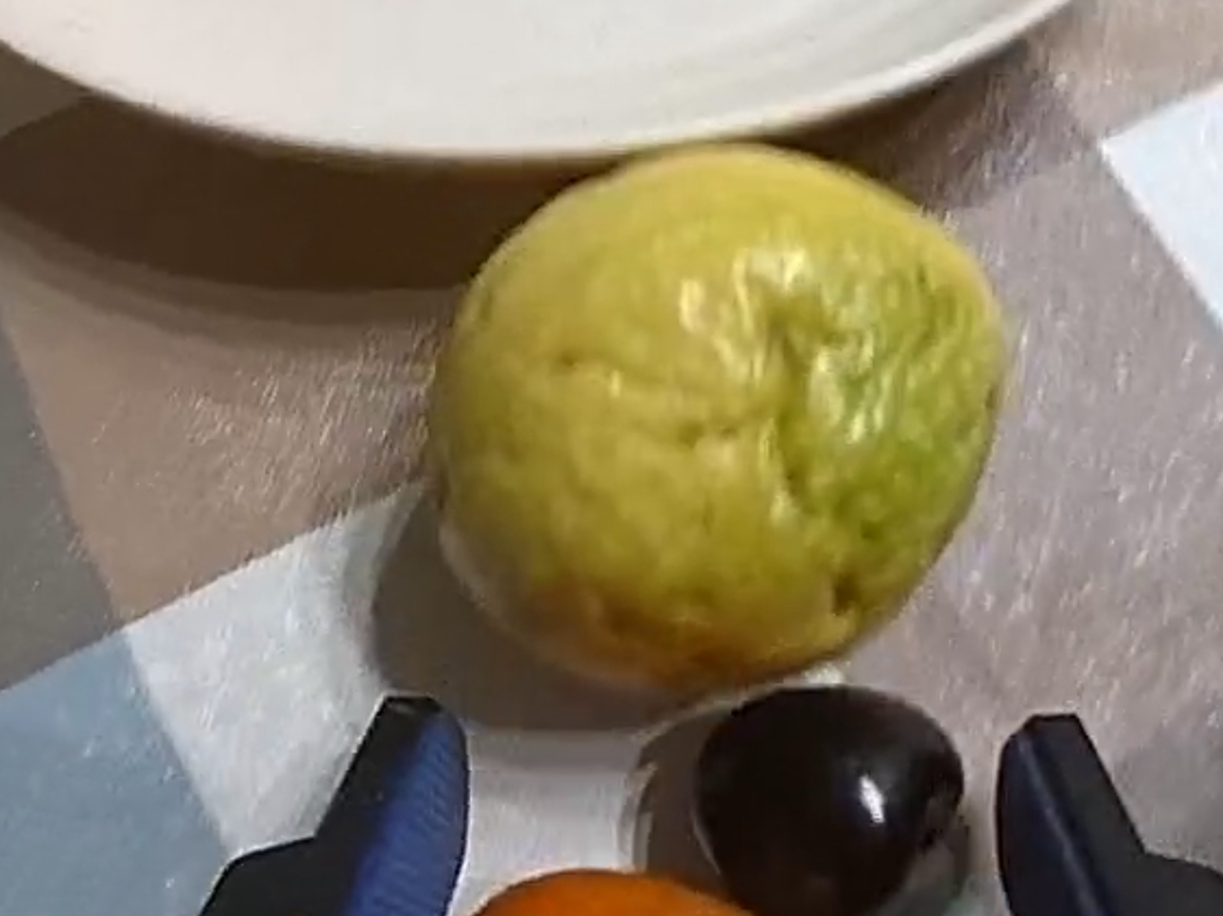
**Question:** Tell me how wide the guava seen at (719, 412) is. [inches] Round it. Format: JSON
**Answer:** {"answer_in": 2}

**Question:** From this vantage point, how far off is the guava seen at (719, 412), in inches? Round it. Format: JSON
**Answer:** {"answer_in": 5}

